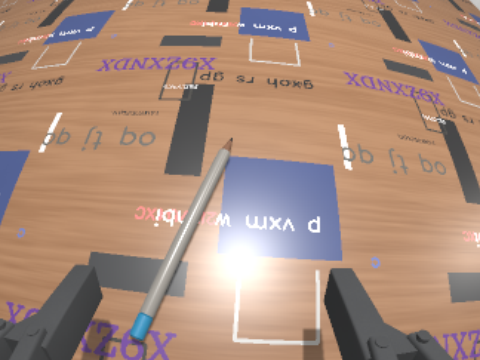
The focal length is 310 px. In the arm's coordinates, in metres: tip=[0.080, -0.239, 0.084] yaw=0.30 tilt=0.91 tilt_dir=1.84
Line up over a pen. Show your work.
Pen: at (180, 245)
Going straight down, the gripper lands at: (212, 304)
Offset right in the picture ≈ -0.018 m
Offset up in the picture ≈ 0.030 m
Picture right, in the arm's axes = (cos(yaw), sin(yaw)) = (cos(0.30), sin(0.30)) = (0.955, 0.296)
Picture up, in the arm's axes = (-sin(yaw), cos(yaw)) = (-0.296, 0.955)
Move = offset right * picture right + offset up * picture up = -0.018 * (0.955, 0.296) + 0.030 * (-0.296, 0.955) = (-0.026, 0.023) m
Target = tip + move = (0.080, -0.239) + (-0.026, 0.023) = (0.054, -0.216) m
Length of the move = sqrt((-0.026)^2 + 0.023^2) = 0.035 m
Lined up before the move (within 0.02 m)? 0.035 >= 0.02, so no
